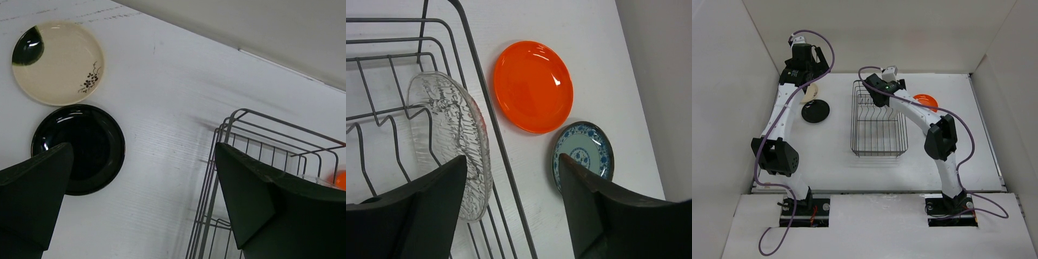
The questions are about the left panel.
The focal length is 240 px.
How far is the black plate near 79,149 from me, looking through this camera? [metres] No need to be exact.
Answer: 0.40m
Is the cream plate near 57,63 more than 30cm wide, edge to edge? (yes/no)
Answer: No
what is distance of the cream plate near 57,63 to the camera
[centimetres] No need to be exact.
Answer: 42cm
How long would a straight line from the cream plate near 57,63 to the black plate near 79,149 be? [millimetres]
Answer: 156mm
